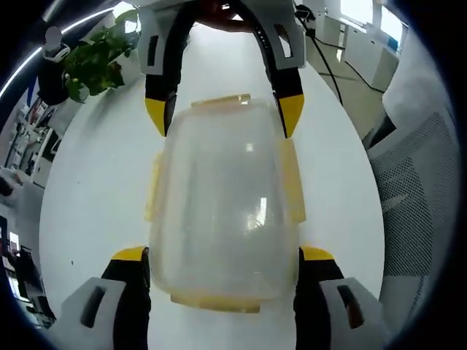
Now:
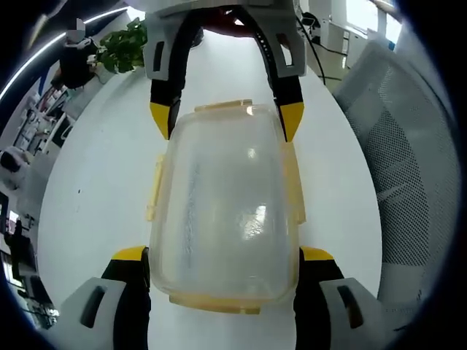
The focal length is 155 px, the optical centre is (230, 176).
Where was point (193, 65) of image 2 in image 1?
hidden
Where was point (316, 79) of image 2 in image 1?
[346, 123]
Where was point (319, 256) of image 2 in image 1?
on the gripper
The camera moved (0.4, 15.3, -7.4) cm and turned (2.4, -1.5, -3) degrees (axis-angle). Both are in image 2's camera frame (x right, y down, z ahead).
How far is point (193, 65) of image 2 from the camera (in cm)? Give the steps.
Same point in image 1: hidden, so can't triangulate
Depth: about 39.8 cm
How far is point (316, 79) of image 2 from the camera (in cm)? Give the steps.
Same point in image 1: (346, 123)
Lens distortion: too large to triangulate
Depth: about 26.3 cm
